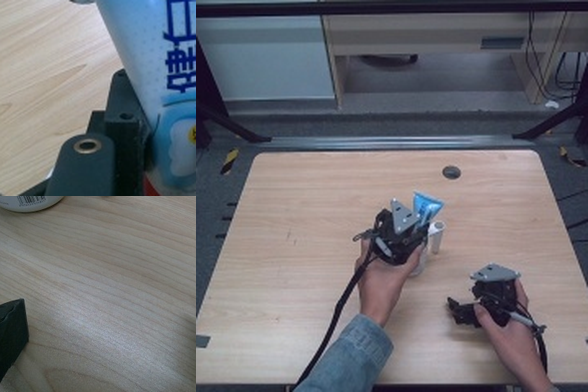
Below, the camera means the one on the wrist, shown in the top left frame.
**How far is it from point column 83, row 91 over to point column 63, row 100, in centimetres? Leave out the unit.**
1.8

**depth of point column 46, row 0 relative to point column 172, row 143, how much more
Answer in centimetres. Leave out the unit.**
29.7

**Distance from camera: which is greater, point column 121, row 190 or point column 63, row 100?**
point column 63, row 100

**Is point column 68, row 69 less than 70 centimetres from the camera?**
yes

